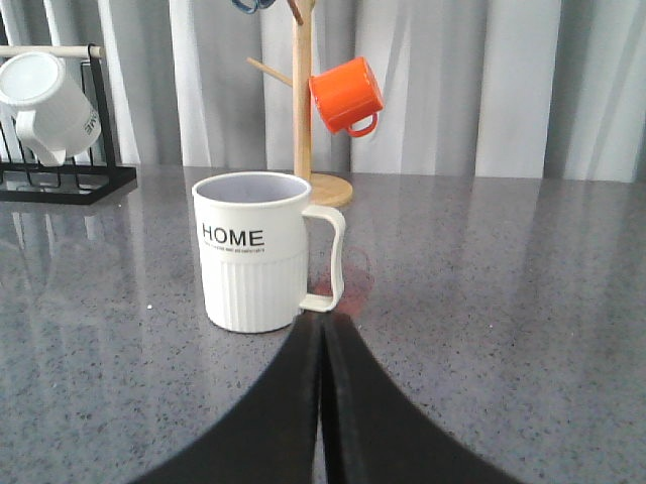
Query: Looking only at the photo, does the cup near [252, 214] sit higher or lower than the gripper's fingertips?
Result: higher
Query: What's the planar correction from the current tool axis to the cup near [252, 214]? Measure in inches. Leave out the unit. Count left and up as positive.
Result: (1.8, -1.1)
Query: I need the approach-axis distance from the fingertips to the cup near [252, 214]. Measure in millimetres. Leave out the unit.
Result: 197
